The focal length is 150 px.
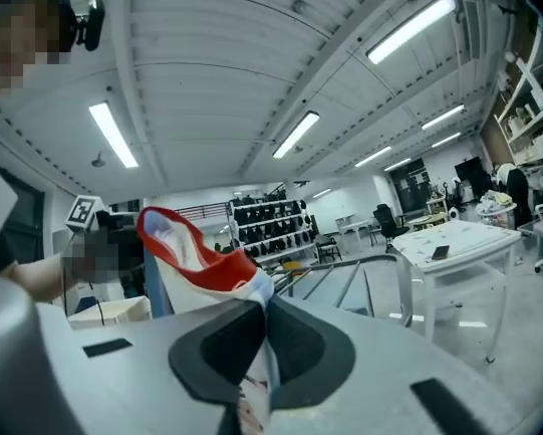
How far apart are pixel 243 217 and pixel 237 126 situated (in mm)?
1824

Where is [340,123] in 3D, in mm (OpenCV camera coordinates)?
(1471, -1989, 2755)

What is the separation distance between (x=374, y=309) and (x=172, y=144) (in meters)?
3.731

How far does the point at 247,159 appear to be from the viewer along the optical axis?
340.1cm

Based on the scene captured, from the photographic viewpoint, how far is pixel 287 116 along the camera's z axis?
6.748ft

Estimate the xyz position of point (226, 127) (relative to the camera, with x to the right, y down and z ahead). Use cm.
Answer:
(-72.7, -147.9, 219.9)

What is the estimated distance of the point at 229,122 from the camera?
2109mm

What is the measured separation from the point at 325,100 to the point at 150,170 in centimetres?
354.5

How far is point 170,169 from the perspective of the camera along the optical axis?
2.769m

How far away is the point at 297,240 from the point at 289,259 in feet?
1.836

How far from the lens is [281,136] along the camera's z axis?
2786 millimetres

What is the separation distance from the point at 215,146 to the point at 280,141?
50.67 inches

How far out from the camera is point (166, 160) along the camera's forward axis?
2447mm

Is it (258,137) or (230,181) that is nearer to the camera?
(258,137)

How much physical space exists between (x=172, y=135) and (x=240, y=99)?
118.2 cm

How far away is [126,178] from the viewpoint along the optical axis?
2391mm

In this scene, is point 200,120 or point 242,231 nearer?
point 200,120

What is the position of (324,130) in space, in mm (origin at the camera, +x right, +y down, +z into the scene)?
(1158, -1887, 2933)

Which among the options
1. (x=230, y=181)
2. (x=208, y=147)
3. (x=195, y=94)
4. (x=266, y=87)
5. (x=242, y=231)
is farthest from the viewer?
(x=230, y=181)

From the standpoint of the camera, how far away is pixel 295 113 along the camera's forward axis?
7.348 feet

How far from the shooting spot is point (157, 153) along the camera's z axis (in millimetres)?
2148

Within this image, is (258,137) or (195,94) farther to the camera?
(258,137)

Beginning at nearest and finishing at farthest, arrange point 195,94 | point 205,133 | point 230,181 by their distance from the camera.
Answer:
point 195,94, point 205,133, point 230,181
